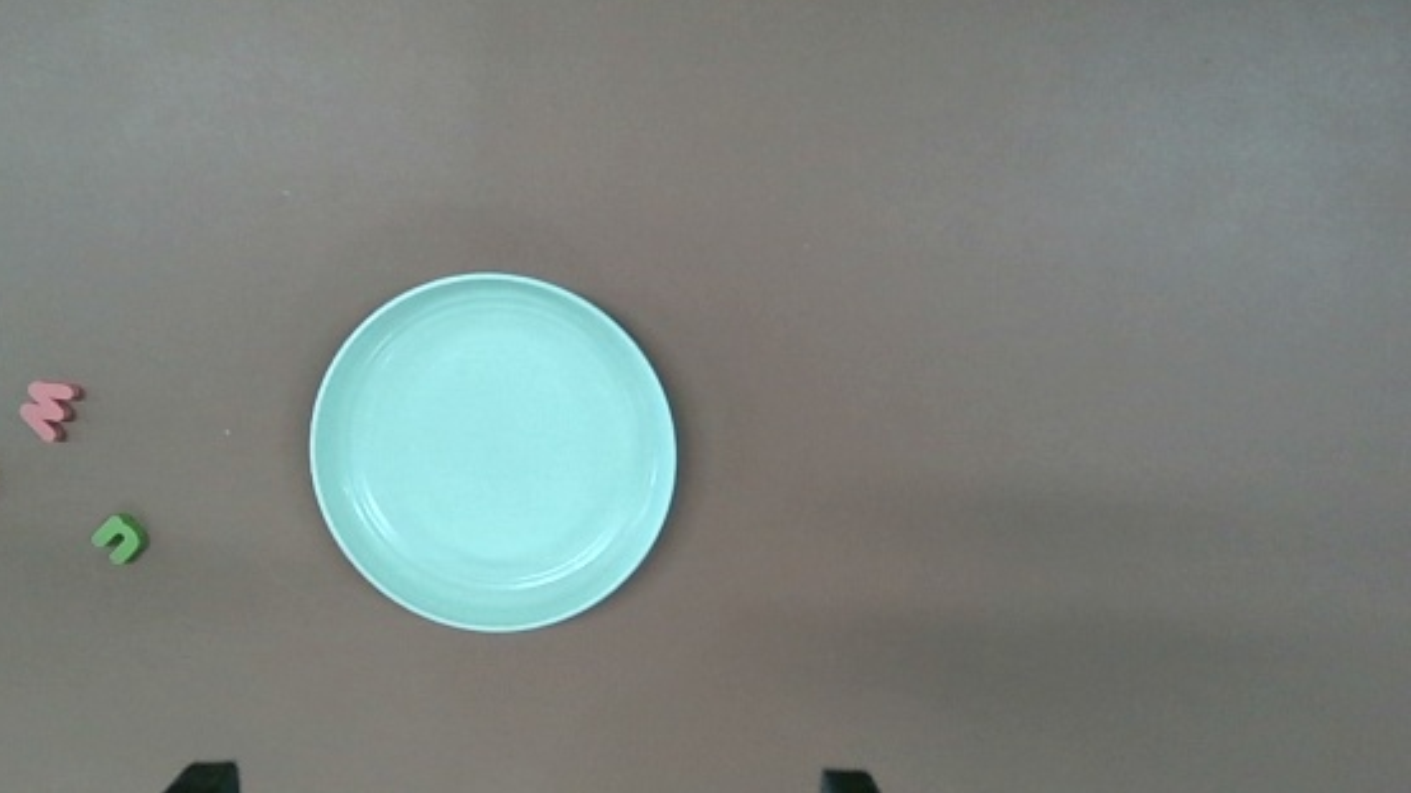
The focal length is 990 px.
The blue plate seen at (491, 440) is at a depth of 0.549 metres.
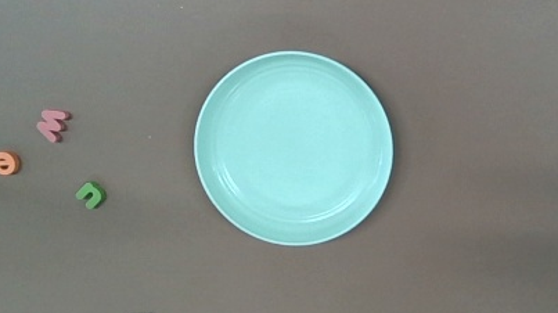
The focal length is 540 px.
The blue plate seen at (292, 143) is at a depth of 0.551 metres.
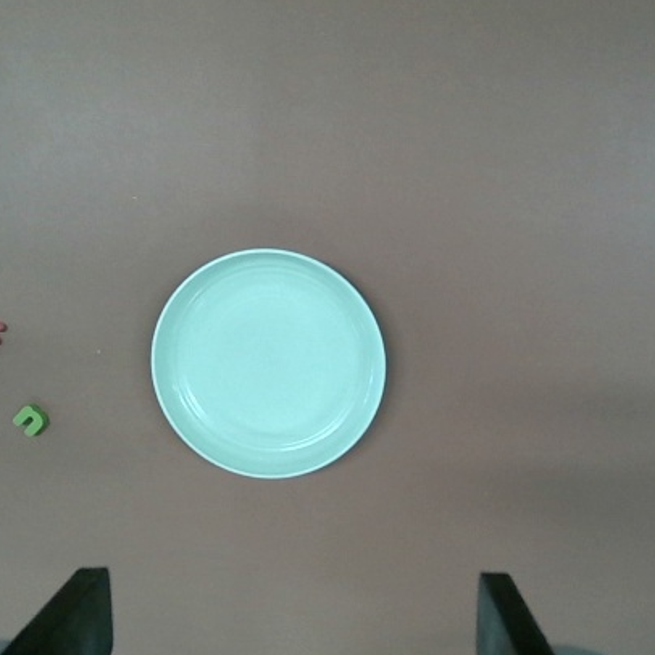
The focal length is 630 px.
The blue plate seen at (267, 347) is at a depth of 0.542 metres.
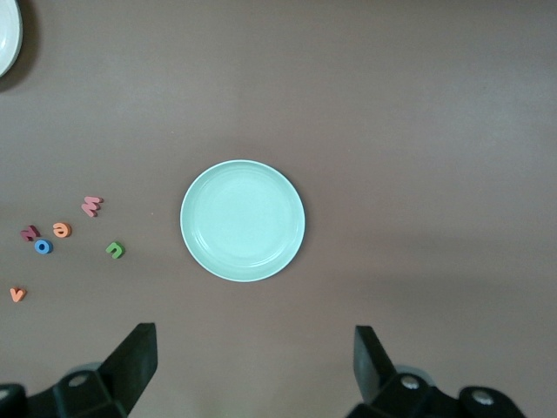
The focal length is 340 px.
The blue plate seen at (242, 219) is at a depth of 0.553 metres.
